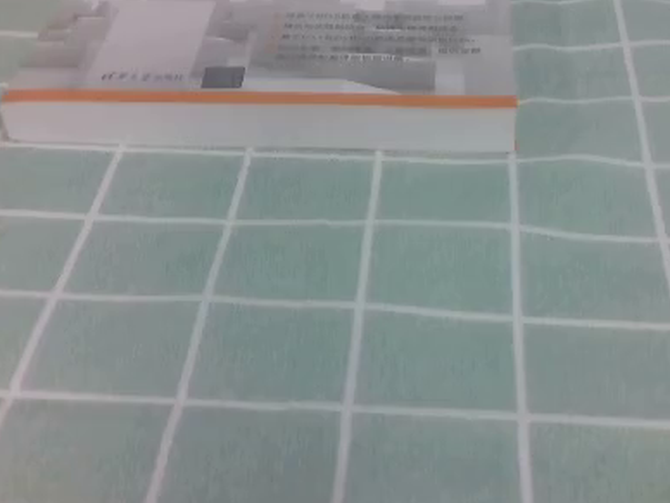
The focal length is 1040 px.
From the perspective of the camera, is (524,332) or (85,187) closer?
(524,332)

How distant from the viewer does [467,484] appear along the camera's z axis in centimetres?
26.9

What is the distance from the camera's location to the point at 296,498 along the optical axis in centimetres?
26.8

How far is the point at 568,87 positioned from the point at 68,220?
198mm

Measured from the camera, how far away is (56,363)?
1.008 ft

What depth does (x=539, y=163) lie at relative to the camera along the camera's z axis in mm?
372

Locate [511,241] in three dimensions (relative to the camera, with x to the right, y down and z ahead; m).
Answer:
(0.058, -0.003, 0.341)

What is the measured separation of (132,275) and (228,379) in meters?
0.057

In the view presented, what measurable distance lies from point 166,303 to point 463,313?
92mm

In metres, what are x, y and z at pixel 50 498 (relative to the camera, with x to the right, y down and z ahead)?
(-0.073, 0.063, 0.271)

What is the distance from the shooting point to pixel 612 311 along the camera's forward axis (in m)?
0.315

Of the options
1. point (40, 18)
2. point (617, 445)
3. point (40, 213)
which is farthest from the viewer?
point (40, 18)

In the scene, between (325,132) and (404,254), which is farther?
(325,132)

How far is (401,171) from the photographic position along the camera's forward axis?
0.372 meters

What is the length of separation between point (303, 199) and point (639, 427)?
0.140 m

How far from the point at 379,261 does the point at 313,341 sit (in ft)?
0.133

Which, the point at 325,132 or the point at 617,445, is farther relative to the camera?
the point at 325,132

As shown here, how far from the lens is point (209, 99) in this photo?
0.381 meters

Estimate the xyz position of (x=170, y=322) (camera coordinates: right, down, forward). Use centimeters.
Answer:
(-5.0, 2.2, 31.9)

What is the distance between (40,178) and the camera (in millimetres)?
376

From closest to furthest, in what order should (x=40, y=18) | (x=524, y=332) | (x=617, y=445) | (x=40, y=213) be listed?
(x=617, y=445)
(x=524, y=332)
(x=40, y=213)
(x=40, y=18)

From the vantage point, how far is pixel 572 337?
12.09 inches

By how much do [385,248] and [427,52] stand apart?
9.8 centimetres
